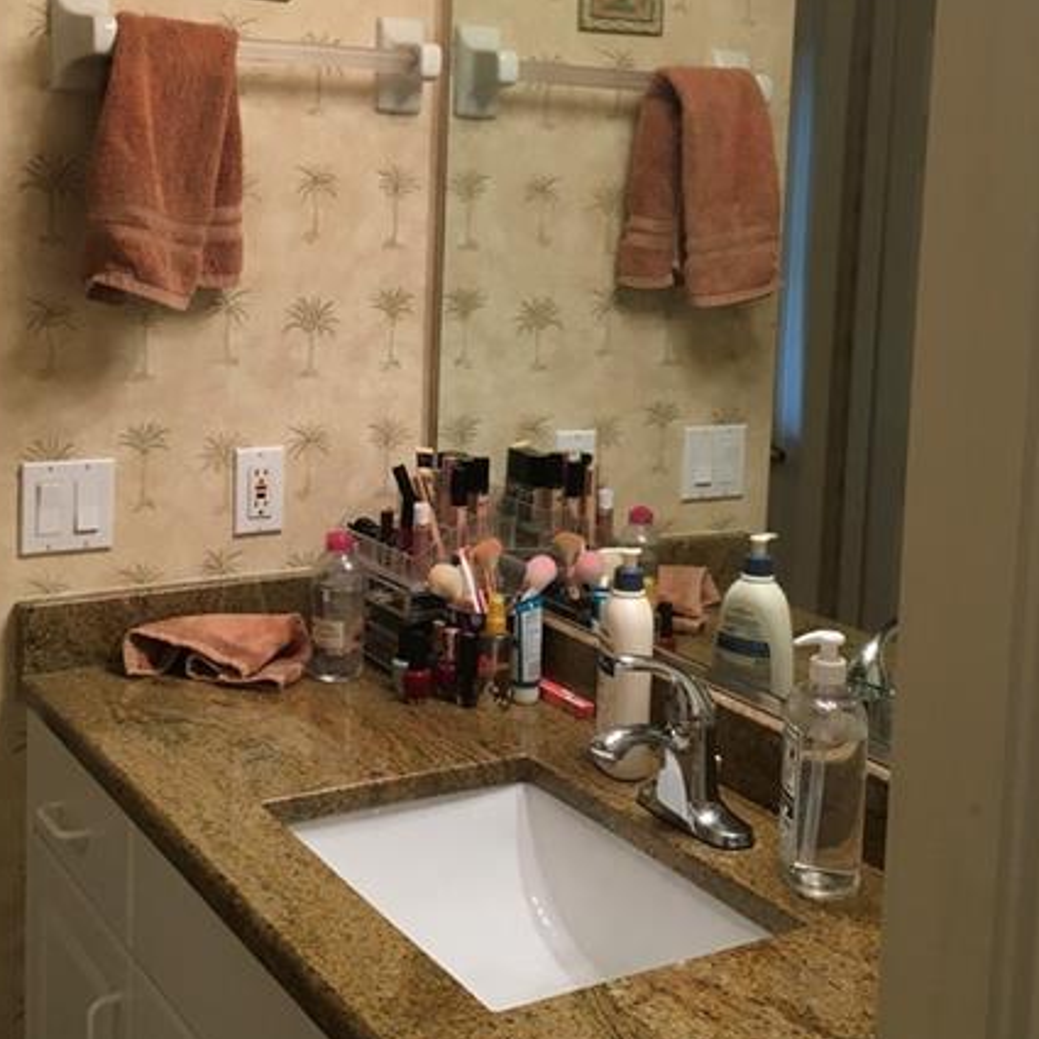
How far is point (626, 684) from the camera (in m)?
1.644
